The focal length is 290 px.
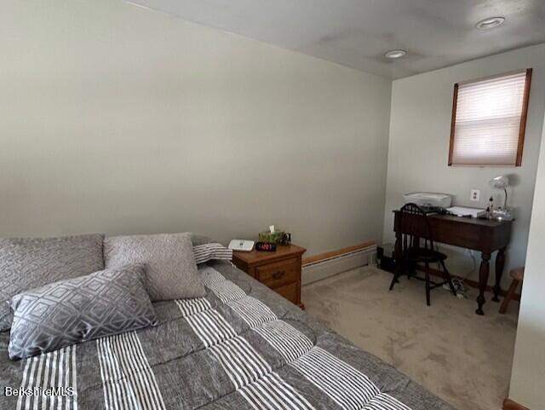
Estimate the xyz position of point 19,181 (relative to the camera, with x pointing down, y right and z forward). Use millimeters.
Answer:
(-134, -1479, 1689)

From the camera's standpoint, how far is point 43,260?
1279 mm

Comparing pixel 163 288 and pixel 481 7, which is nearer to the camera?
pixel 163 288

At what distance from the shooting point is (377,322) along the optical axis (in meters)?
2.35

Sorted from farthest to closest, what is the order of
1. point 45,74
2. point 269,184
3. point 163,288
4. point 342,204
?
point 342,204
point 269,184
point 45,74
point 163,288

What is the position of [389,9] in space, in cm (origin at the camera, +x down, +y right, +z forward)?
(-131, 79, 195)

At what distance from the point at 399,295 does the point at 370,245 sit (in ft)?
3.05

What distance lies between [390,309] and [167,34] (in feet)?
9.28

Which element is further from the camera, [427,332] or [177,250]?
[427,332]

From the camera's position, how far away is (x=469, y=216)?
2740 mm

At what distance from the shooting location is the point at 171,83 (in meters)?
2.09

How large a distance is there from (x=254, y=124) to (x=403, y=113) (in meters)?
2.05

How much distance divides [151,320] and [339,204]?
8.24 ft

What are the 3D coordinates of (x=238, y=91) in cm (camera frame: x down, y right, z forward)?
(-94, -28, 241)

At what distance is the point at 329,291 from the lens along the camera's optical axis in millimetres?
2914

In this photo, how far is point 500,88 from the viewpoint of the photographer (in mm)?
2734

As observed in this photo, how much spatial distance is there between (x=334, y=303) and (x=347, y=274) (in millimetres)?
758

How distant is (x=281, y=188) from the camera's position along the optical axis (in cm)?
280

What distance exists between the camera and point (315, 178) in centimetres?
304

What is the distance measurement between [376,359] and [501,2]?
2257 millimetres

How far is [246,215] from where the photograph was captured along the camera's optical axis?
2607mm

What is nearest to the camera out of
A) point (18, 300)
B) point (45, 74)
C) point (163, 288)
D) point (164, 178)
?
point (18, 300)

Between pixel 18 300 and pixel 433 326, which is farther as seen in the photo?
pixel 433 326
